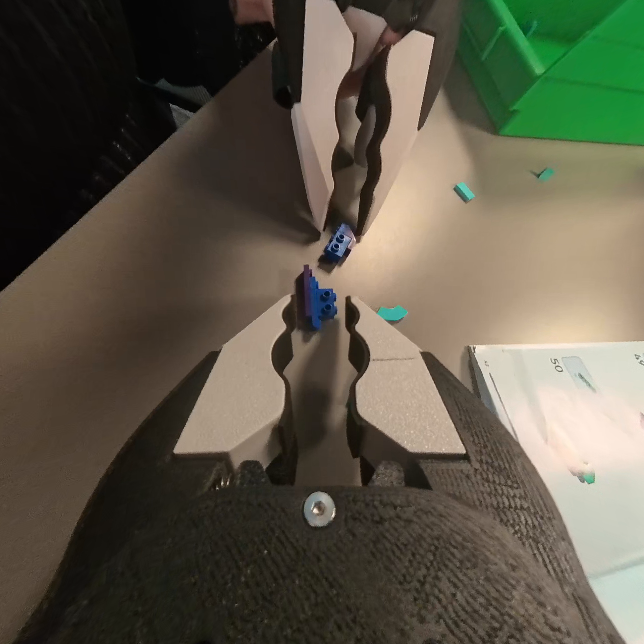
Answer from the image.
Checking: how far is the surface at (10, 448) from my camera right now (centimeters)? About 10.9 centimeters.
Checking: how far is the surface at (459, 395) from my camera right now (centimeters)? About 7.8 centimeters.
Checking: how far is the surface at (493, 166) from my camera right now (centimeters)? About 23.8 centimeters.
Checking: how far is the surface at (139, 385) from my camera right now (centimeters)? About 12.6 centimeters.
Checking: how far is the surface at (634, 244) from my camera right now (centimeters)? About 24.7 centimeters.
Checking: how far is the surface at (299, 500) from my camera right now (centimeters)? About 5.1 centimeters.
